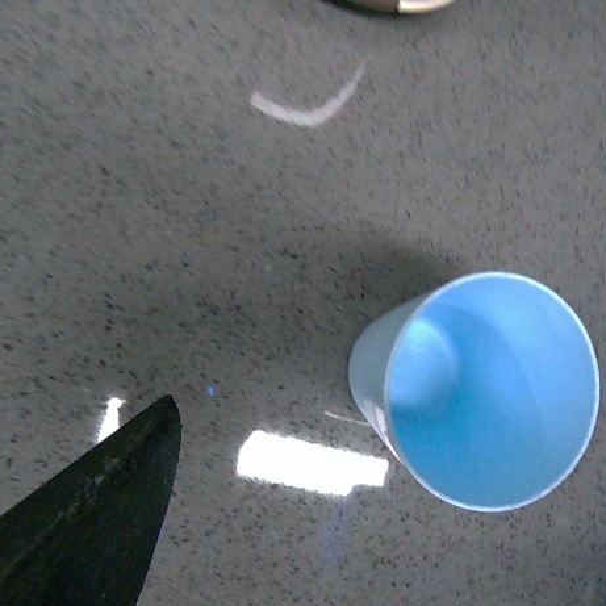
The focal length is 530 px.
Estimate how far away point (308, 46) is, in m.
0.24
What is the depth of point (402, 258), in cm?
25.0
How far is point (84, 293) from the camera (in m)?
0.21
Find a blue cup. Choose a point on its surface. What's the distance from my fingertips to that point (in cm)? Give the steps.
Where the fingertips would meet: at (399, 418), depth ≈ 10.2 cm
Blue cup: at (473, 377), depth ≈ 23.9 cm
Ahead = object depth − fingertip depth = 23.9 − 10.2 = 13.7 cm
Right of the fingertips ≈ 4.8 cm
Down from the fingertips ≈ 0.6 cm
Total distance = √(ahead² + right² + down²) = √(13.7² + 4.8² + 0.6²) = 14.5 cm
